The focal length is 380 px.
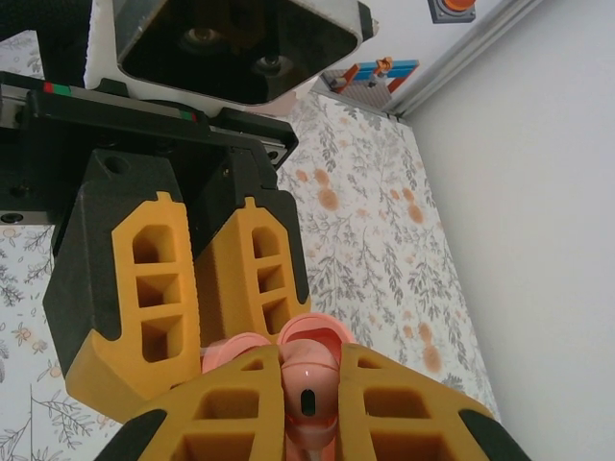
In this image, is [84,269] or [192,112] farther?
[192,112]

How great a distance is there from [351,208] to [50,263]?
1.364ft

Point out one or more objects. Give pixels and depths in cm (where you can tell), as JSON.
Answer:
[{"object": "earbud", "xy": [309, 384], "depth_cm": 7.8}, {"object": "open lid", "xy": [313, 336]}]

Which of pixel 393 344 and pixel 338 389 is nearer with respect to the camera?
pixel 338 389

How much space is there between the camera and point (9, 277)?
1.096 feet

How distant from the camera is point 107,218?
9.1 cm

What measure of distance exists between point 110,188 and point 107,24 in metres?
0.043

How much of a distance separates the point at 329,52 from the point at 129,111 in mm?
58

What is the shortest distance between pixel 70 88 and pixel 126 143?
0.061 feet

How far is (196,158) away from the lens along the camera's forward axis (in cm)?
12.3

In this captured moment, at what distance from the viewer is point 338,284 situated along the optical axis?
0.539 metres

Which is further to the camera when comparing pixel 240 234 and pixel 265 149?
pixel 265 149

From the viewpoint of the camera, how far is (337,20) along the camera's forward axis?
3.22 inches

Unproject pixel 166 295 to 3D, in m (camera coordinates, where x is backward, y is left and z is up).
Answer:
(-0.101, 0.038, -0.018)

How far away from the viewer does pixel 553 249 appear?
0.608 metres

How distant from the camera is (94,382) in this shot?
0.090 m

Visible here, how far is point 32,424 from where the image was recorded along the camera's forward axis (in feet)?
0.995

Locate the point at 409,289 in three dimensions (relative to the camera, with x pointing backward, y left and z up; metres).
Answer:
(-0.616, -0.165, -0.098)
